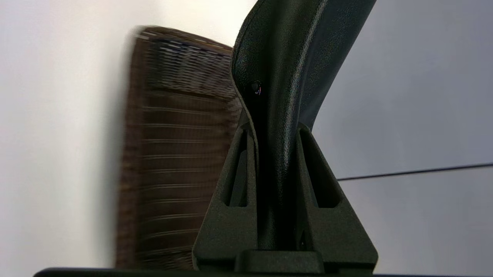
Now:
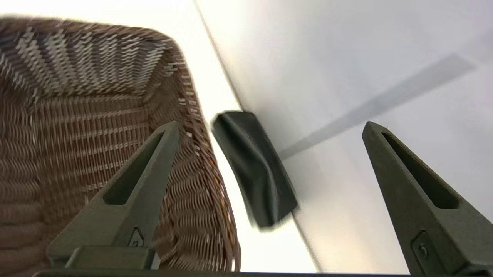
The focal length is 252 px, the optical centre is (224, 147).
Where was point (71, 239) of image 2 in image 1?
on the gripper
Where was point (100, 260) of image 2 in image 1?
on the gripper
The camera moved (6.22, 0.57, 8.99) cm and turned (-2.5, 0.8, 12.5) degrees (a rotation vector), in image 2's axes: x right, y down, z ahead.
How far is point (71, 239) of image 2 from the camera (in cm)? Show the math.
Match in image 1: it moves with the camera, so can't triangulate
Estimated depth ≈ 6.2 cm
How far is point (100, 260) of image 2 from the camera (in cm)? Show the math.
Match in image 1: it moves with the camera, so can't triangulate
Estimated depth ≈ 5.7 cm
